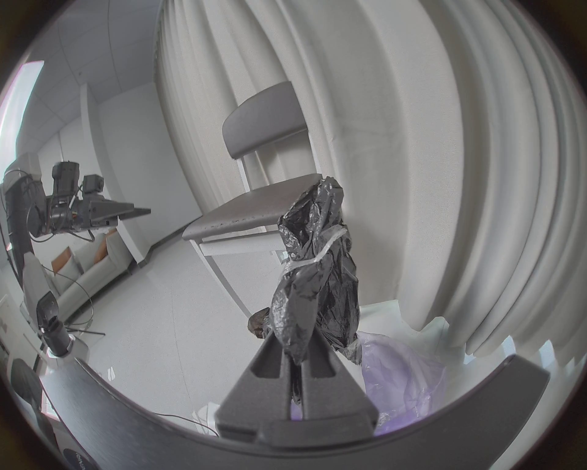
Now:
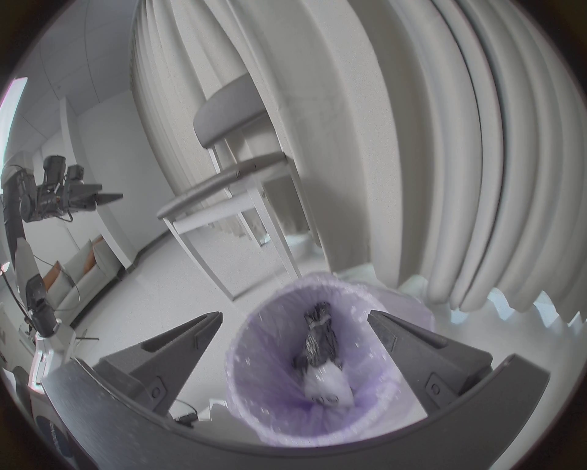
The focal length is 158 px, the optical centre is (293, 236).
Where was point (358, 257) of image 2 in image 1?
[385, 294]
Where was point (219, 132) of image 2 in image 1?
[250, 144]
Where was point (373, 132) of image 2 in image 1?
[433, 187]
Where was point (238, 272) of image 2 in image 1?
[256, 288]
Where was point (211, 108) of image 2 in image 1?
[243, 115]
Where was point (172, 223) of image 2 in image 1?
[199, 244]
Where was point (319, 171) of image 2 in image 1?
[364, 212]
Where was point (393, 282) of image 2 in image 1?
[417, 325]
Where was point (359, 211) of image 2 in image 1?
[396, 253]
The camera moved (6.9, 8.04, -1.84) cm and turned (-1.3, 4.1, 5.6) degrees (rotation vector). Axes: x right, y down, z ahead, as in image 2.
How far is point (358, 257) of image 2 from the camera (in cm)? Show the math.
Match in image 1: (385, 294)
Lens distortion: too large to triangulate
Depth ≈ 50.5 cm
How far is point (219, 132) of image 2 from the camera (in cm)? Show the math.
Match in image 1: (250, 144)
Lens distortion: too large to triangulate
Depth ≈ 56.1 cm
